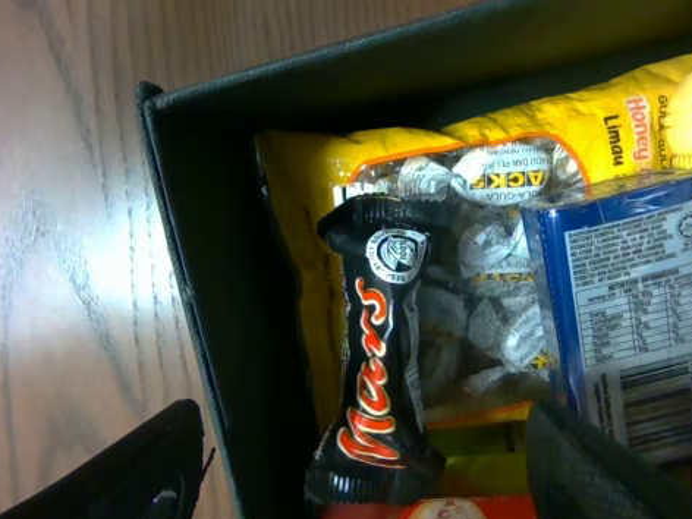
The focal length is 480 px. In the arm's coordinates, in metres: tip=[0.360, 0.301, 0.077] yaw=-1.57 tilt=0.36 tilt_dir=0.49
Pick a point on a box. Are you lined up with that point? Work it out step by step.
Box: pixel (500, 53)
Where the gripper would land: (376, 384)
Error right in the picture ≈ 0.029 m
Error up in the picture ≈ 0.083 m
Picture right, in the arm's axes = (cos(yaw), sin(yaw)) = (cos(-1.57), sin(-1.57)) = (0.001, -1.000)
Picture up, in the arm's axes = (-sin(yaw), cos(yaw)) = (1.000, 0.001)
Move = error right × picture right + error up × picture up = 0.029 × (0.001, -1.000) + 0.083 × (1.000, 0.001) = (0.083, -0.029) m
Goal = tip + move = (0.360, 0.301) + (0.083, -0.029) = (0.443, 0.272) m
Distance to move = √(0.083² + (-0.029)²) = 0.088 m
Lined up (within 0.02 m)? 0.088 ≥ 0.02, so no
